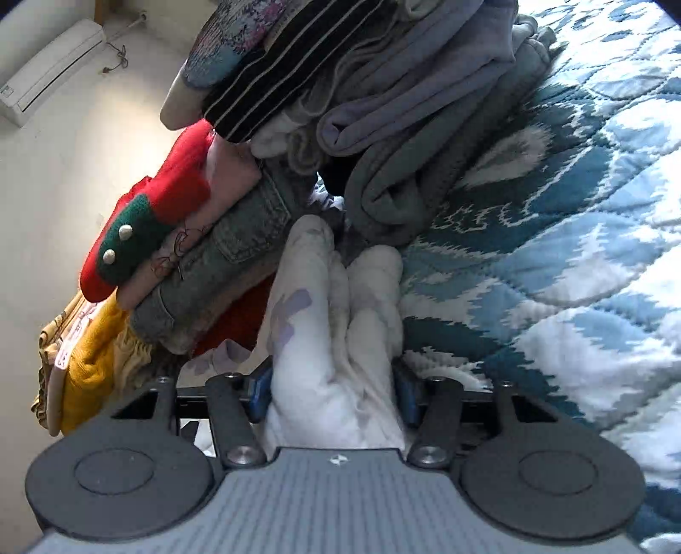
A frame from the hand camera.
Q: From the camera, how far is the yellow garment at (90, 353)?
1) 257 mm
2) 146 mm
3) 452 mm
4) 83 mm
A: 1
Q: Using depth, how far is the surface at (100, 86) from the yellow garment at (90, 353)?
1) 2121 mm
2) 374 mm
3) 1189 mm
4) 667 mm
A: 1
Q: Distance of the surface at (276, 123) from the lens?
1) 202 mm
2) 100 mm
A: 1
Q: What is the distance between the camera and the surface at (107, 154)?
1) 309 mm
2) 149 mm
3) 1326 mm
4) 641 mm
A: 3
Q: Depth-wise, which is further back, the surface at (100, 86) or the surface at (477, 74)?
1) the surface at (477, 74)
2) the surface at (100, 86)
A: 2
Q: How far away does the surface at (67, 290) sit from the point where this was shot?
1) 1214 mm
2) 5322 mm
3) 2542 mm
A: 1
Q: Is the surface at (194, 506) at less than 80 mm from the camera?
1) Yes
2) No
A: 1
Q: From this vantage point, how far off is the surface at (511, 308)?
1) 116 mm
2) 431 mm
3) 832 mm
4) 224 mm
A: 1
